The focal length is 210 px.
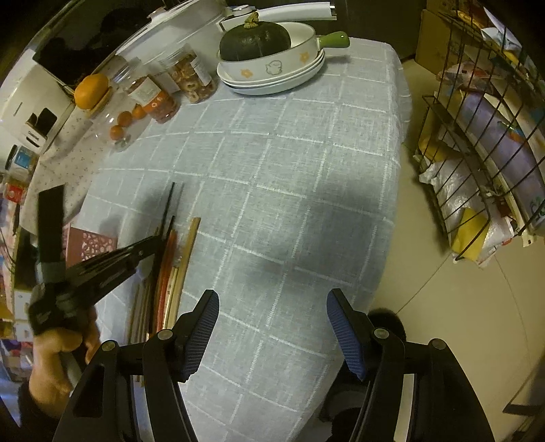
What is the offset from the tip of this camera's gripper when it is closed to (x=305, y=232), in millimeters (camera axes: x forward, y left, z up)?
(78, -31, 43)

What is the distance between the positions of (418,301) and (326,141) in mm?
403

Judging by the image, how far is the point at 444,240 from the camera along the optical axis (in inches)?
14.95

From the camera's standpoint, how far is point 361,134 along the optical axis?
0.210m

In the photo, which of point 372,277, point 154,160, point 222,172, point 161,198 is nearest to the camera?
point 372,277

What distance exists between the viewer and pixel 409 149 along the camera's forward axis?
43.6 centimetres

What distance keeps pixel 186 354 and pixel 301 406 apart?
0.177 meters

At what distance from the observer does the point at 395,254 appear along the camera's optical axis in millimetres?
416

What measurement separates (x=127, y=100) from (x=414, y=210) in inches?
27.36

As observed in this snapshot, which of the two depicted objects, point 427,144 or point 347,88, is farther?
point 427,144

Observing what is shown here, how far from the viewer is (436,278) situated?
0.373 meters

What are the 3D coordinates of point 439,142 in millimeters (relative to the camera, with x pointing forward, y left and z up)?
(293, -337, 196)

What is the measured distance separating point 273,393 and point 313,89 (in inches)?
15.29

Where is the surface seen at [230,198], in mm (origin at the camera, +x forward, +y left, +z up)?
(238, 50, 47)

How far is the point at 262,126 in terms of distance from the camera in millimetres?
250

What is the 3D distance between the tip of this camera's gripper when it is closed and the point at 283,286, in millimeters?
73

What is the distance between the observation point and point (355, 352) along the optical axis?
0.069 m

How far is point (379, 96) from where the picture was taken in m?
0.213

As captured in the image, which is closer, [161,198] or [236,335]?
[236,335]

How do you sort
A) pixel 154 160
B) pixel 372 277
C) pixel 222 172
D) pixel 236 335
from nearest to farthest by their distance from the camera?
pixel 372 277
pixel 236 335
pixel 222 172
pixel 154 160

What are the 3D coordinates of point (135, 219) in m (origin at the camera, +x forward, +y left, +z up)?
(0.280, 0.219, 0.031)

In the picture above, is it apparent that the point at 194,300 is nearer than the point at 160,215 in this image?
Yes

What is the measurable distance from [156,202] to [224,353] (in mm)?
228

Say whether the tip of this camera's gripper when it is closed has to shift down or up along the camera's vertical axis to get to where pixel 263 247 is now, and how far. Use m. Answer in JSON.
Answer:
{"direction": "up", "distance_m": 0.028}

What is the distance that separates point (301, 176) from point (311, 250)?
0.082 meters

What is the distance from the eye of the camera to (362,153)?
206 millimetres

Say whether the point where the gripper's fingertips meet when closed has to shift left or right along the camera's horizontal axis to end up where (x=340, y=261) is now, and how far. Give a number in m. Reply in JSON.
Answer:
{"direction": "right", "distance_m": 0.062}
